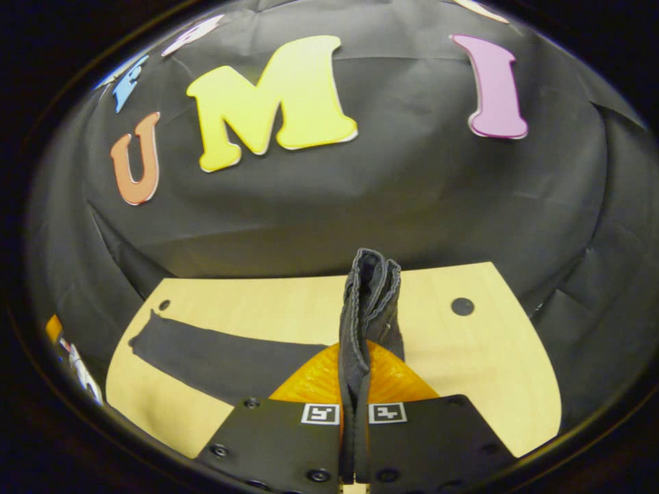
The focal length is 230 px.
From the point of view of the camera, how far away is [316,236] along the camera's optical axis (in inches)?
18.45

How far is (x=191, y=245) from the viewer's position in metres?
0.55

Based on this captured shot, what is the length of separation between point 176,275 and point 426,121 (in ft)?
2.88

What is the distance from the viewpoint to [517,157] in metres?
0.28

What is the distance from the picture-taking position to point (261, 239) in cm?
49.3

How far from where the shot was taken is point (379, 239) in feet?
1.48

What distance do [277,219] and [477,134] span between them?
1.446 feet

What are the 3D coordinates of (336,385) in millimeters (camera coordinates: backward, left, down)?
(-85, -1, 74)

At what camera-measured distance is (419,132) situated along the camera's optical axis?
0.30m

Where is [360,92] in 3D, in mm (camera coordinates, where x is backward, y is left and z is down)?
(-283, -43, -301)

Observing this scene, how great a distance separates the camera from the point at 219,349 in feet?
1.20

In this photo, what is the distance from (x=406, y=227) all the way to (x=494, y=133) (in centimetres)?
29.1

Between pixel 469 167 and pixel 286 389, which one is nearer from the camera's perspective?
pixel 286 389

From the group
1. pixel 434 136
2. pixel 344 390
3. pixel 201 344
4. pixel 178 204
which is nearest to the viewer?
pixel 344 390

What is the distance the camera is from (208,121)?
13.74 inches

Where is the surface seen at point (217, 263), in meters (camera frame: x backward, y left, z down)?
(-0.576, 0.326, 0.052)

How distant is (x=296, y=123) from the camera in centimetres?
33.4

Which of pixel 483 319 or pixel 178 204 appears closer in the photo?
pixel 483 319

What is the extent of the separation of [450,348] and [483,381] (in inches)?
3.70

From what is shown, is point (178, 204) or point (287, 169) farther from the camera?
point (178, 204)

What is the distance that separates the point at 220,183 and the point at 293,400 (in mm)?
481

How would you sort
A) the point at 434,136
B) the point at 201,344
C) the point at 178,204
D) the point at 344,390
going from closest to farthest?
1. the point at 344,390
2. the point at 434,136
3. the point at 201,344
4. the point at 178,204

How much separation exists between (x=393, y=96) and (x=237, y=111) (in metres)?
0.30
